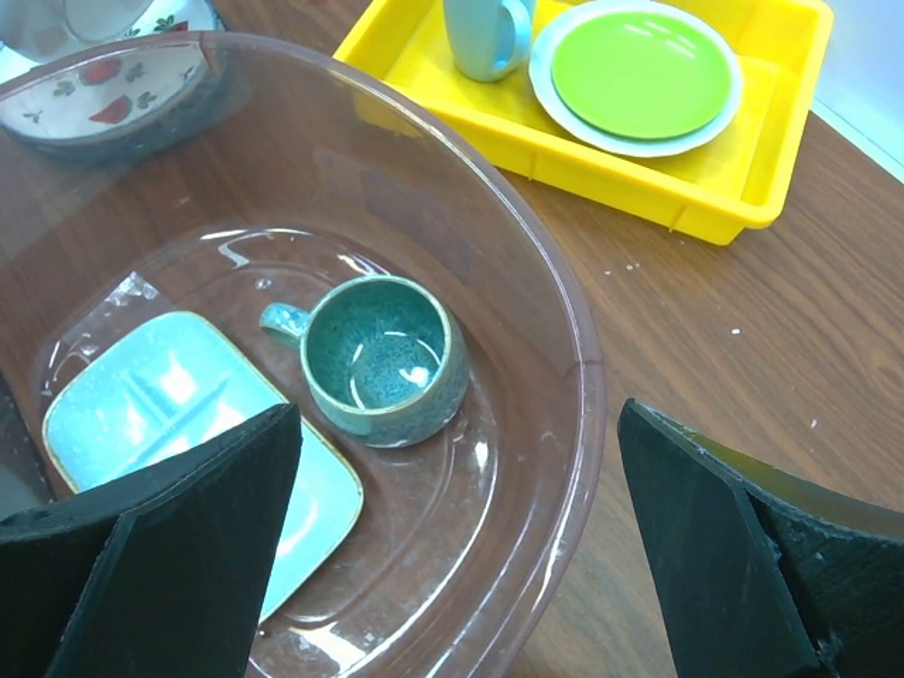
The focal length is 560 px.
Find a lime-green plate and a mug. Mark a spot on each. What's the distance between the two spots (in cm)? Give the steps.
Lime-green plate: at (639, 74), depth ≈ 47.8 cm
Mug: at (382, 346), depth ≈ 40.2 cm
Offset in the image plane ≈ 31.7 cm
Depth offset = 47.8 - 40.2 = 7.6 cm
Straight-line distance = sqrt(offset in the image plane^2 + depth offset^2) = sqrt(31.7^2 + 7.6^2) = 32.6 cm
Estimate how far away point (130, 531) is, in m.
0.074
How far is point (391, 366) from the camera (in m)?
0.402
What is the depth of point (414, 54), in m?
0.535
